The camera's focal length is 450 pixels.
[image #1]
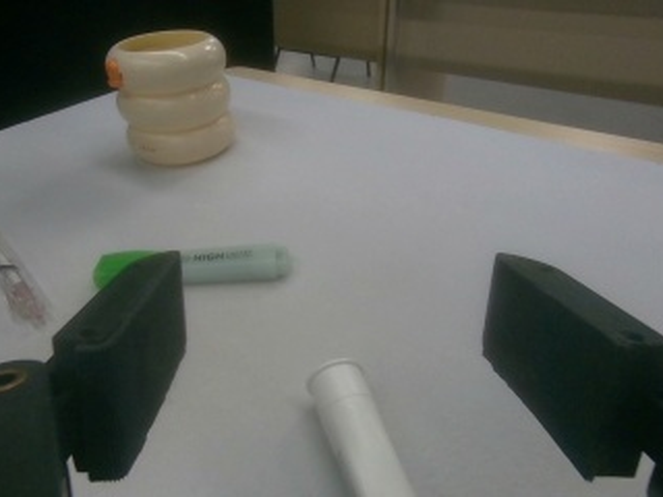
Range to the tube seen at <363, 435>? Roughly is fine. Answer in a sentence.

It's roughly 172 mm from the lens.

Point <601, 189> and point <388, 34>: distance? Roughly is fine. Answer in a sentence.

I'd say 1624 mm.

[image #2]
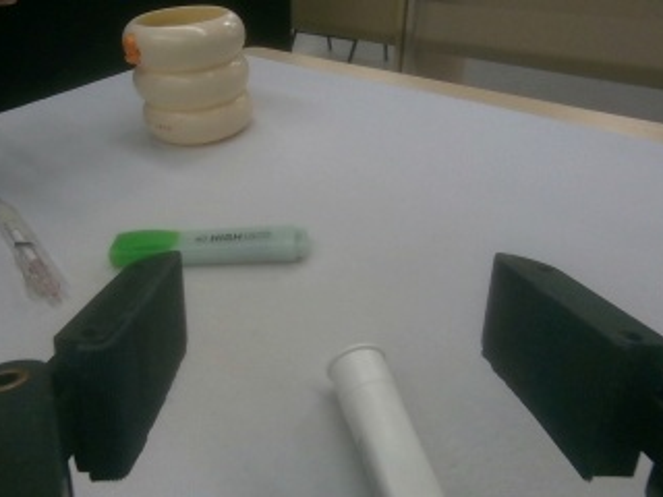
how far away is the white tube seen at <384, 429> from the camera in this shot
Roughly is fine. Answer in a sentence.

The depth is 165 mm.

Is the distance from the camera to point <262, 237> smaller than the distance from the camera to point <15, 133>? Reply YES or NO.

YES

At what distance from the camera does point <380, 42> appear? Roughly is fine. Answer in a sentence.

It's about 1902 mm away.

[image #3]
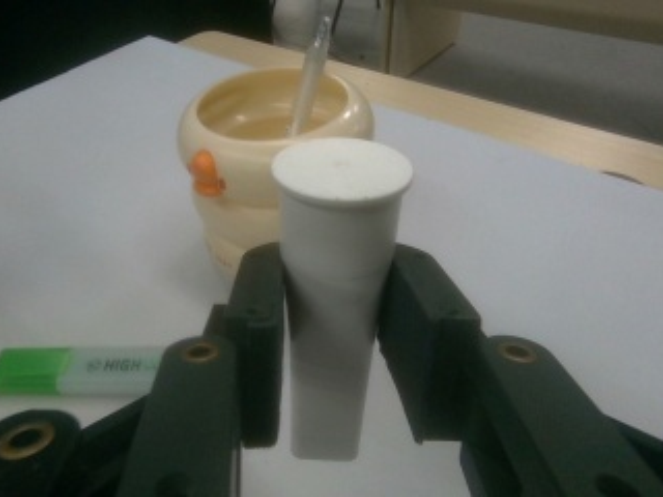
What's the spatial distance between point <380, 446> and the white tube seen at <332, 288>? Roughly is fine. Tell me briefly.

Somewhere around 148 mm.

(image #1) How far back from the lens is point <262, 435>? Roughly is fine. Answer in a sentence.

Its depth is about 197 mm.

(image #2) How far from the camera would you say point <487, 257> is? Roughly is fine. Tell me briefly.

Close to 279 mm.

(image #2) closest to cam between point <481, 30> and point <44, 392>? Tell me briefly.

Point <44, 392>.

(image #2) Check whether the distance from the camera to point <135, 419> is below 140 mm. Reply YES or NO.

YES

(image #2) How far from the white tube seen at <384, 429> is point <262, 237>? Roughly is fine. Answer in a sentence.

I'd say 142 mm.

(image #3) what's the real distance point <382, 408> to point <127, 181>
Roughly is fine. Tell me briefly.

About 263 mm apart.

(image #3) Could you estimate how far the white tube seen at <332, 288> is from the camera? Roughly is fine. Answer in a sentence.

I'd say 86 mm.

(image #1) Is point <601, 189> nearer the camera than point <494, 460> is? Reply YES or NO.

NO

